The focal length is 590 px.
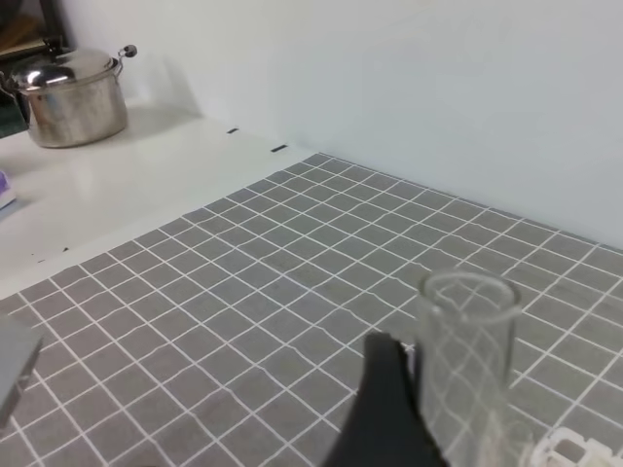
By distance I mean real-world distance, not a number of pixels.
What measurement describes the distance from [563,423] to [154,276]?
1.558 ft

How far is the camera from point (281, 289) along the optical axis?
2.221ft

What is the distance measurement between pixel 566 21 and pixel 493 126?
0.150 m

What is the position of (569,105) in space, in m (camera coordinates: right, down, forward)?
(0.294, -0.158, 0.654)

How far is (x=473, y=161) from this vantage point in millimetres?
783

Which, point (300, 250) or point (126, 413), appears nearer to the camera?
point (126, 413)

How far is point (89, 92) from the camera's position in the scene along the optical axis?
115.3cm

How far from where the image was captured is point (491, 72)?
707 millimetres

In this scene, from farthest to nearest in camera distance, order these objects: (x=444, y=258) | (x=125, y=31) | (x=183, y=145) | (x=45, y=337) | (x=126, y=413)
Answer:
1. (x=125, y=31)
2. (x=183, y=145)
3. (x=444, y=258)
4. (x=45, y=337)
5. (x=126, y=413)

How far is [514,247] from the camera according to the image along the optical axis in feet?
2.303

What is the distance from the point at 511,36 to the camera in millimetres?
669

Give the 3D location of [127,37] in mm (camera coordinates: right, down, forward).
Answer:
(-398, -485, 1362)

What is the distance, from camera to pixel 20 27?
1595 mm

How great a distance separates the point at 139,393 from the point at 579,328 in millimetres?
422

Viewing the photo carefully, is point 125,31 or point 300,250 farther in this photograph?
point 125,31

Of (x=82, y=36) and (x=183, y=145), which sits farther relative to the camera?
(x=82, y=36)

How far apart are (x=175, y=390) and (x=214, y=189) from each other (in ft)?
1.462

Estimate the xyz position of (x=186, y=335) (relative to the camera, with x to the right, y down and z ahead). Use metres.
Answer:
(-0.121, 0.090, 0.623)

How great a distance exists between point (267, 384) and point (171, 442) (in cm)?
9.8

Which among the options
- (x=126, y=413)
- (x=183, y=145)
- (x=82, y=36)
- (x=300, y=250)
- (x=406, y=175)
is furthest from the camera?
(x=82, y=36)

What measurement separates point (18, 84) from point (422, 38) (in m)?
0.793

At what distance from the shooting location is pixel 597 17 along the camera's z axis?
0.593 m

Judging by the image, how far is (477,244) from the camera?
0.716 m
